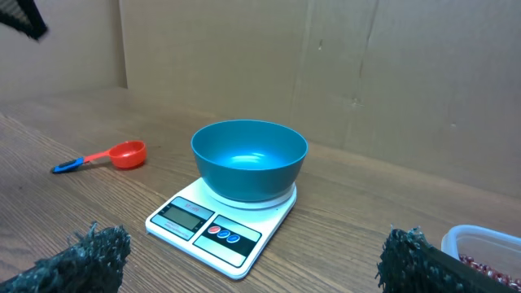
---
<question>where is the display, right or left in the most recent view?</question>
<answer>left</answer>
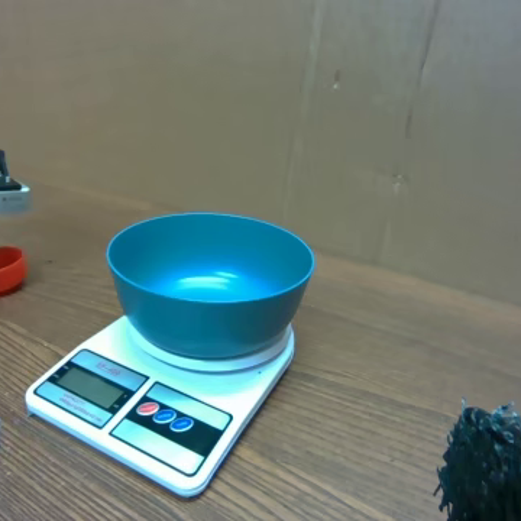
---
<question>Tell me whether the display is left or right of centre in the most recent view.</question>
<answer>left</answer>
